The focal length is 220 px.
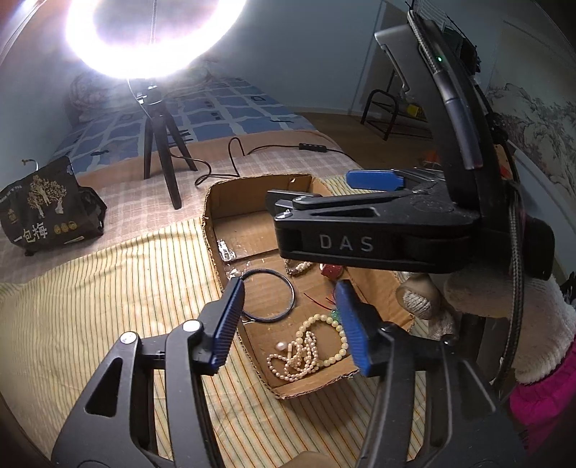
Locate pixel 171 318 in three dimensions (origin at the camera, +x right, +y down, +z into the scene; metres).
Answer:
(-0.135, 0.105, 0.215)

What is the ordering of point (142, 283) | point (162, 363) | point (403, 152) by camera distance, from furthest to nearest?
point (403, 152), point (142, 283), point (162, 363)

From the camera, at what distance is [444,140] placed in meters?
0.065

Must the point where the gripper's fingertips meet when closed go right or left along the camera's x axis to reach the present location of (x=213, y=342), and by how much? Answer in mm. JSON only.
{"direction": "left", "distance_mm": 28}

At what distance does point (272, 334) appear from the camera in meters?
0.218

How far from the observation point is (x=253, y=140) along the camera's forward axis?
52.2 centimetres

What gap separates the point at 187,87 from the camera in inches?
32.40

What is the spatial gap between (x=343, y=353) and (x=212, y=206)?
0.829 ft

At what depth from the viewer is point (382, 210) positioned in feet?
0.267

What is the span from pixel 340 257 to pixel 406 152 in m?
1.888

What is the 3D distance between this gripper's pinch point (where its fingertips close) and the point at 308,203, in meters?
0.055

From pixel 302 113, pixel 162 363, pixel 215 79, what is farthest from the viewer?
pixel 302 113

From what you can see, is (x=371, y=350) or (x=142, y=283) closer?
(x=371, y=350)

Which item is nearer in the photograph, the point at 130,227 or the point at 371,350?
the point at 371,350

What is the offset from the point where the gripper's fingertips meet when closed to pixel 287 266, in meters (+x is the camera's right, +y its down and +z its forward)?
(-0.001, 0.015, 0.153)

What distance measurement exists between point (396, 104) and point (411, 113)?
409mm

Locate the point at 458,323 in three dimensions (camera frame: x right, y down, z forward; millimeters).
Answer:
(99, 56, 92)

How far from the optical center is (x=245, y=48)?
1150mm

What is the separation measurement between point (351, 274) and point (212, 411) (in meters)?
0.242

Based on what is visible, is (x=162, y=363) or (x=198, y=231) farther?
(x=198, y=231)

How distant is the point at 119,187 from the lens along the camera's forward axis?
1.129 ft

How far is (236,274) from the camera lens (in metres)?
0.264

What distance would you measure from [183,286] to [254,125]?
54.8 centimetres

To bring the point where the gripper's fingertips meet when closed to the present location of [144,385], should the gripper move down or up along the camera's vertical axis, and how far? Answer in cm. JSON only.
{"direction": "down", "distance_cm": 2.0}

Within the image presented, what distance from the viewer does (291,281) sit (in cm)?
27.1

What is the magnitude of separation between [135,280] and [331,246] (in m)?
0.267

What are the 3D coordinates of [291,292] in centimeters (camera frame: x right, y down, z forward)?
(0.4, 7.8, 25.9)
